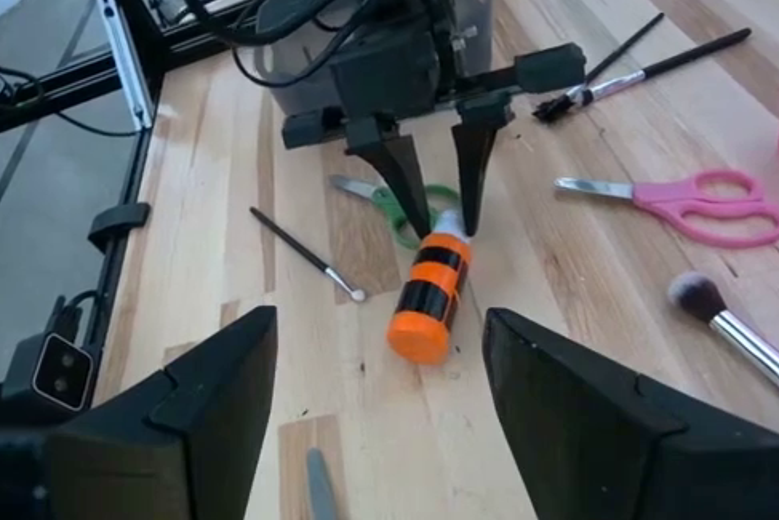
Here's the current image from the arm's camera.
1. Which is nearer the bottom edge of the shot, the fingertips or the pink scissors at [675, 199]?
the fingertips
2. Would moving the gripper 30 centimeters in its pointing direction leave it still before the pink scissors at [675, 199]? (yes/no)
no
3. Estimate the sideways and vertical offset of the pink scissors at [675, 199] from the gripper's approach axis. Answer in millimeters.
200 millimeters right and 32 millimeters down
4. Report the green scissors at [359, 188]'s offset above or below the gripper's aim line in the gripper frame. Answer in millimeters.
51 millimeters down
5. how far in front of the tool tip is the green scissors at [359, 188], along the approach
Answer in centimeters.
30.5 centimeters
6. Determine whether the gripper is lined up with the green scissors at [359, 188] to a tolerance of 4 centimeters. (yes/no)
no
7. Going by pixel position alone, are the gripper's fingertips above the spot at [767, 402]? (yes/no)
yes
